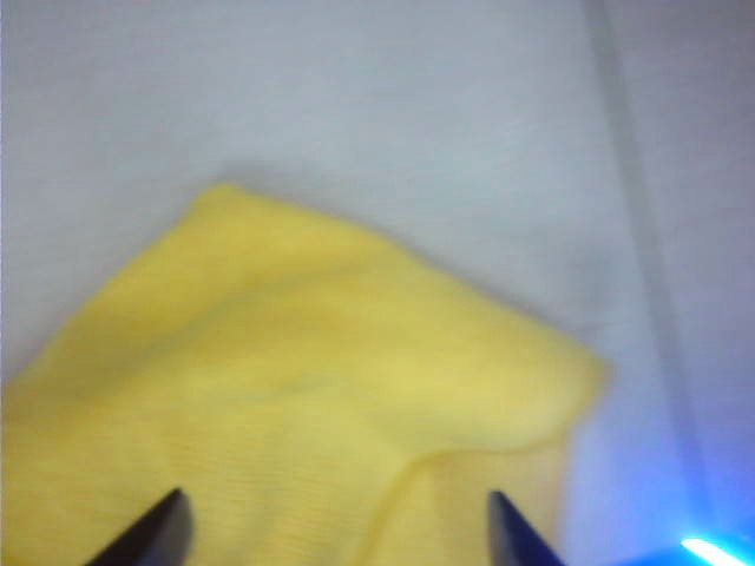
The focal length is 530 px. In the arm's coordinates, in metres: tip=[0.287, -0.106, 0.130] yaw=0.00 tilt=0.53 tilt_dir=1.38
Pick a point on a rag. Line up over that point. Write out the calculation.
Rag: at (330, 366)
Spot straight below the gripper: (331, 390)
Error right in the image: about 0.000 m
Error up in the image: about 0.009 m
Image right, in the arm's axes = (cos(yaw), sin(yaw)) = (cos(0.00), sin(0.00)) = (1.000, 0.000)
Image up, in the arm's axes = (-sin(yaw), cos(yaw)) = (0.000, 1.000)
Move = error right * image right + error up * image up = 0.000 * (1.000, 0.000) + 0.009 * (0.000, 1.000) = (0.000, 0.009) m
New position = tip + move = (0.287, -0.106) + (0.000, 0.009) = (0.287, -0.097) m
Length of the move = sqrt(0.000^2 + 0.009^2) = 0.009 m
Already lined up (within 0.02 m)? 0.009 < 0.02, so yes
